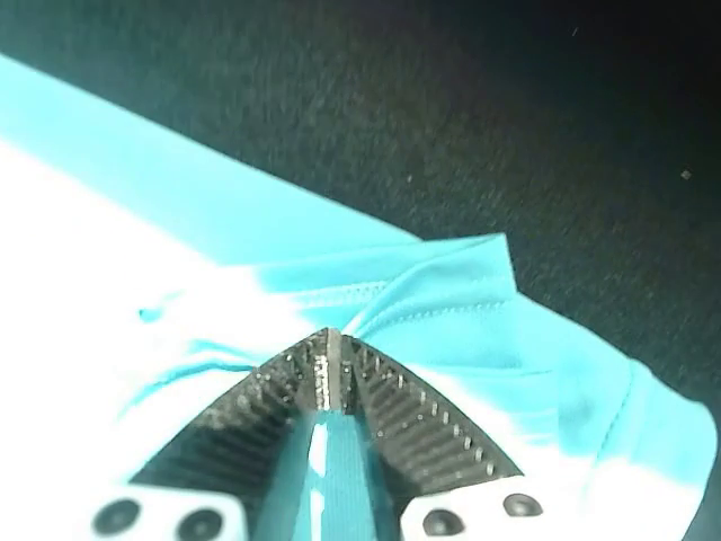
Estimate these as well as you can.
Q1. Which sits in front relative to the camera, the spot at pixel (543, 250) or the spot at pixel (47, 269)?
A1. Of the spot at pixel (47, 269) and the spot at pixel (543, 250), the one nearer the lens is the spot at pixel (47, 269).

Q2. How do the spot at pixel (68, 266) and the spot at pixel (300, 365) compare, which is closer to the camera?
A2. Between the spot at pixel (68, 266) and the spot at pixel (300, 365), the one that comes first in depth is the spot at pixel (300, 365).

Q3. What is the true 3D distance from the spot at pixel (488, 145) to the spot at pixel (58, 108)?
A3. A straight line from the spot at pixel (488, 145) to the spot at pixel (58, 108) would be 125 mm long.

